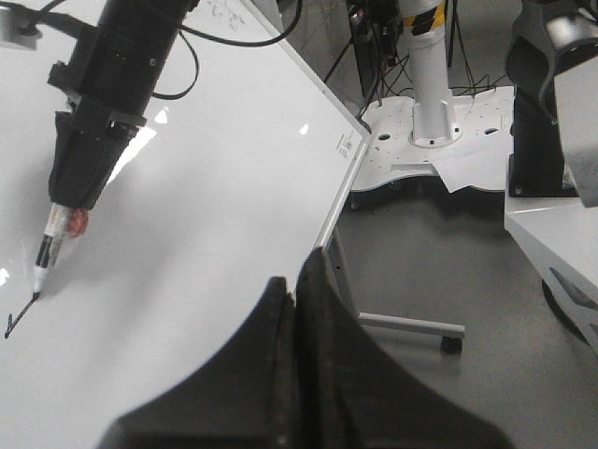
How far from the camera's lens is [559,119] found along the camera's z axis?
33.6 cm

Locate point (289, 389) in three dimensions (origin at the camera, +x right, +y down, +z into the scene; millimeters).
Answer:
(-2, 29, 72)

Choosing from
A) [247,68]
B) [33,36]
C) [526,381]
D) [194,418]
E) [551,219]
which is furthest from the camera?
[526,381]

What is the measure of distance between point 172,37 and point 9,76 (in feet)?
0.622

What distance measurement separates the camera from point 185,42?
589 mm

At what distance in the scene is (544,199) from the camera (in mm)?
492

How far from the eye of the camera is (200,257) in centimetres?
49.6

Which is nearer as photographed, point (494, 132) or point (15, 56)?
point (15, 56)

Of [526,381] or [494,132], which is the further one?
[494,132]

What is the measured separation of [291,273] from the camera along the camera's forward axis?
574 millimetres

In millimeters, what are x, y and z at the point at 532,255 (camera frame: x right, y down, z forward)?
(252, 56, 501)

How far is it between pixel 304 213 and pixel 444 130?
1.629m

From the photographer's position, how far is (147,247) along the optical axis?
18.15 inches

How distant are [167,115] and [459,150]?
65.01 inches

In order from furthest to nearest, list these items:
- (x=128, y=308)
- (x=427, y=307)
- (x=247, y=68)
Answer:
(x=427, y=307) → (x=247, y=68) → (x=128, y=308)

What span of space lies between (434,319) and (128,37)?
50.08 inches

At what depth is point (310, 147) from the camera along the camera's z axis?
2.244 feet

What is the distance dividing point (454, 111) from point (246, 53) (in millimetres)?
1780

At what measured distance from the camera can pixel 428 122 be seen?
81.88 inches

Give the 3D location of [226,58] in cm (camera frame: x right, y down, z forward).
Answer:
(-10.0, -19.9, 63.0)

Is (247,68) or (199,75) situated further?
(247,68)

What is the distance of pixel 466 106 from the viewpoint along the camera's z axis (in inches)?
88.18

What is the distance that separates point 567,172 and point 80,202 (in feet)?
1.507
